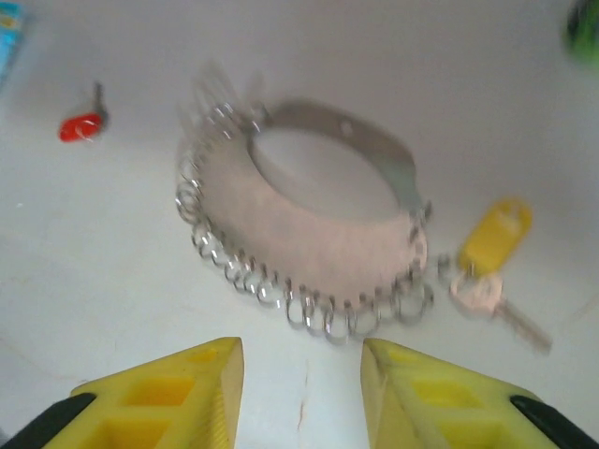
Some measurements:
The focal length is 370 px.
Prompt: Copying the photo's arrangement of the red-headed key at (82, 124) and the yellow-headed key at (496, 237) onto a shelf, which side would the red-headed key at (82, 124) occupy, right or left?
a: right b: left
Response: b: left

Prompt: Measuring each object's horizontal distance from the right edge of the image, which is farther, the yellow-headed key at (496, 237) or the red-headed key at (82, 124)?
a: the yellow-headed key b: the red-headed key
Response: b: the red-headed key

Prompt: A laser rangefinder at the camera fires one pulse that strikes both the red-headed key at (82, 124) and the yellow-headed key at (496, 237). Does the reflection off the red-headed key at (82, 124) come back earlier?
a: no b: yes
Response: a: no

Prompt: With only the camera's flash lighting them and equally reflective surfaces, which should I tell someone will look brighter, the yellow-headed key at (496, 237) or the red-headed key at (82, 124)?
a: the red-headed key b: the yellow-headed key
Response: b: the yellow-headed key

